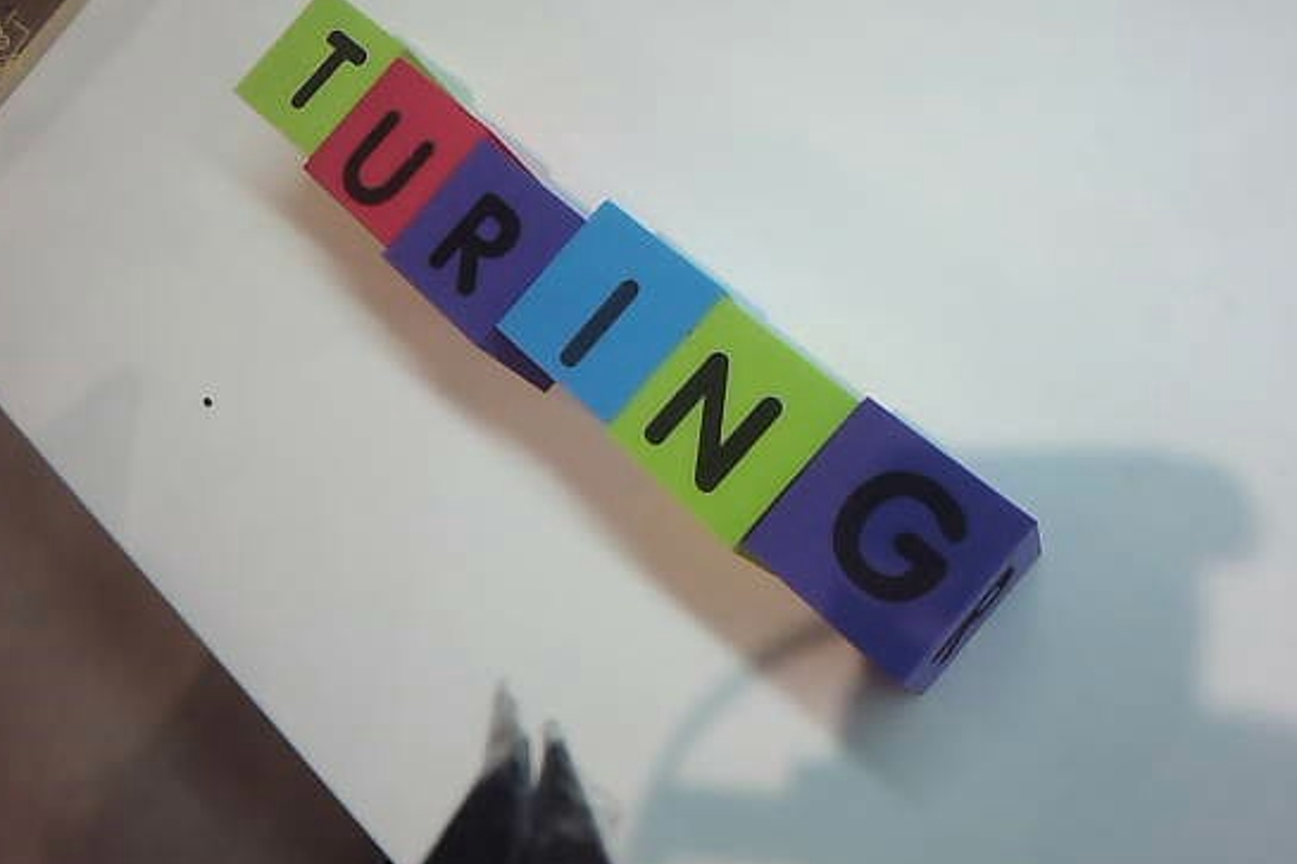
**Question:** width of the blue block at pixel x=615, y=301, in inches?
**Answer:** 1.9 in

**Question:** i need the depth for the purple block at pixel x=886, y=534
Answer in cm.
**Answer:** 26.2 cm

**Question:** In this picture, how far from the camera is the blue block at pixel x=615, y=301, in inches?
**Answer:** 12.2 in

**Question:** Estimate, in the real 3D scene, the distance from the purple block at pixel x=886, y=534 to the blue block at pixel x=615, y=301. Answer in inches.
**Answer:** 3.9 in

